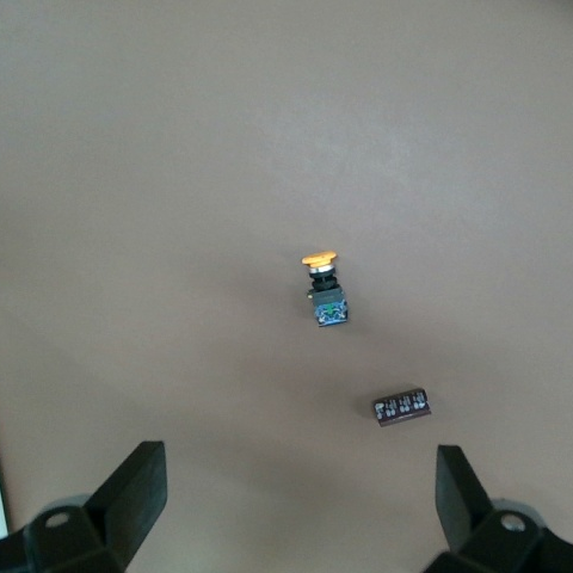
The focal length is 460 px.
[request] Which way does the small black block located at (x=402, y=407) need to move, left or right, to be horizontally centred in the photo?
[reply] Left.
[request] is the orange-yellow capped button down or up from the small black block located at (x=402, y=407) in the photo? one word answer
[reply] Up.
